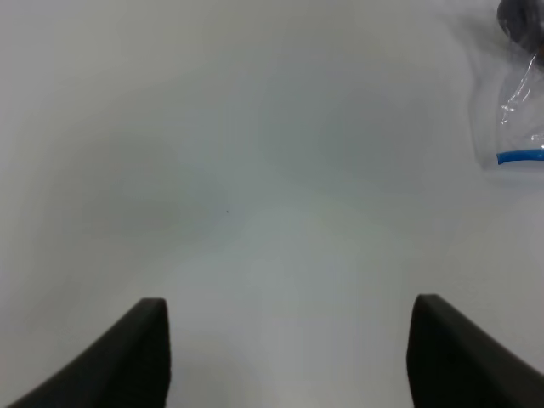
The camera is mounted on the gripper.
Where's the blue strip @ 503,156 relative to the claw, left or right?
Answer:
right
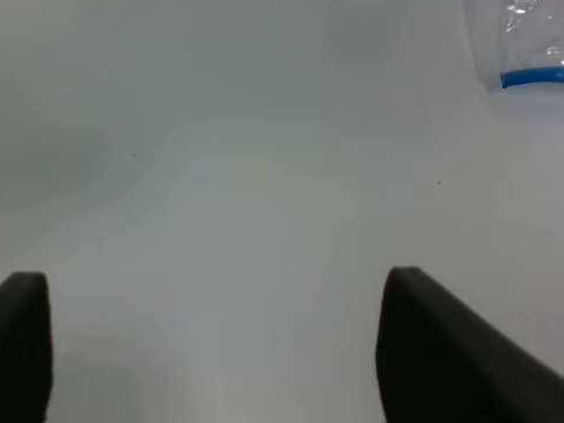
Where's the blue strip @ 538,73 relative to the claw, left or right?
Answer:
right
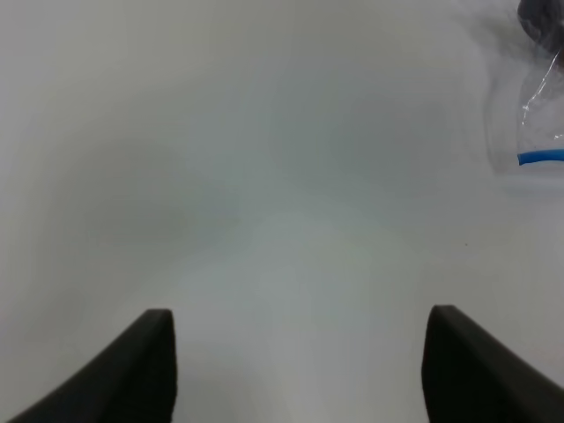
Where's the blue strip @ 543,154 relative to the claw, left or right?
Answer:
right
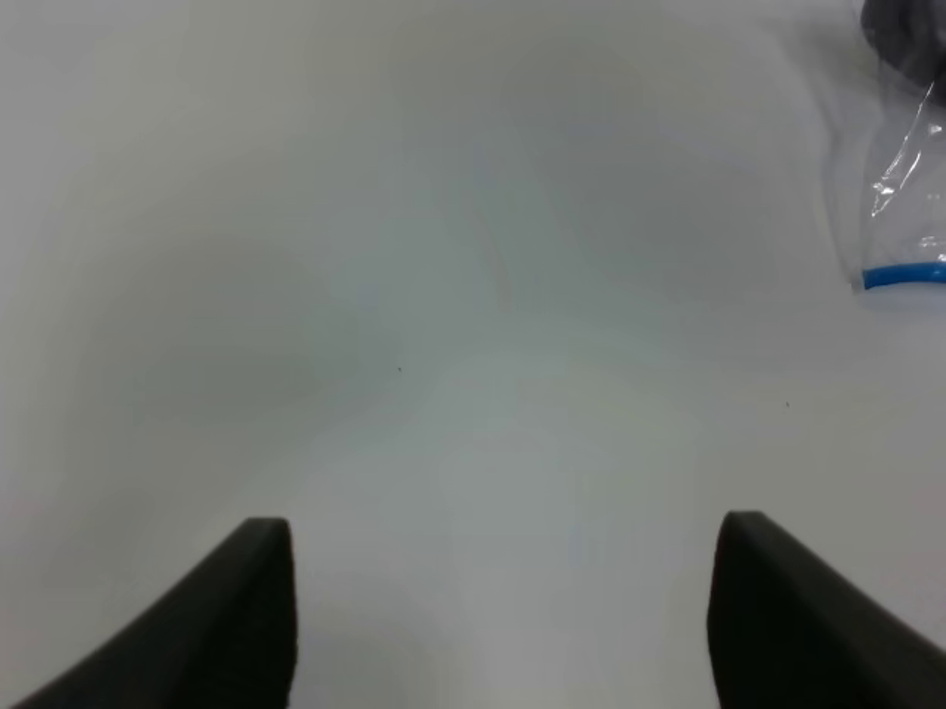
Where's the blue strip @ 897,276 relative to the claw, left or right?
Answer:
right
